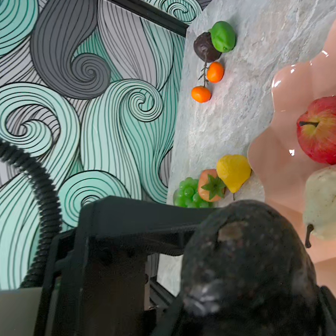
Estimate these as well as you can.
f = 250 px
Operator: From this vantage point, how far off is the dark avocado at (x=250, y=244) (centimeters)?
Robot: 7.6 cm from the camera.
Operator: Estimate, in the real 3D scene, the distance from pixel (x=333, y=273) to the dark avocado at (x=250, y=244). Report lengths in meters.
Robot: roughly 0.192 m
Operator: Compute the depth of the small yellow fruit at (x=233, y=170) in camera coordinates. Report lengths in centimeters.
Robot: The depth is 39.4 cm.
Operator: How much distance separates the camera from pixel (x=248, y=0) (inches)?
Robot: Maybe 19.4 in.
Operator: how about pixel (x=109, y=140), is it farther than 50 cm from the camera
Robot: yes
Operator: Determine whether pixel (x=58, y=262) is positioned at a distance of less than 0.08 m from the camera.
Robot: no
